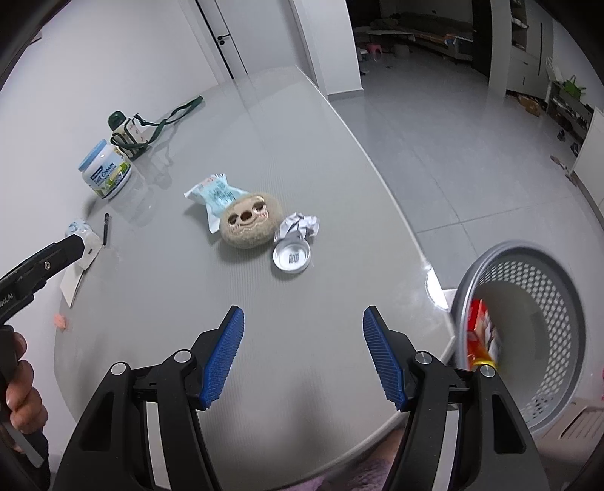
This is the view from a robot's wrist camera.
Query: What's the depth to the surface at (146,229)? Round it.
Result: Maybe 0.36 m.
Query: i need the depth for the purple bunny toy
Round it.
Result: I'd need a view that shows the purple bunny toy, and this one doesn't.
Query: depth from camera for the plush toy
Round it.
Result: I'd estimate 0.24 m.
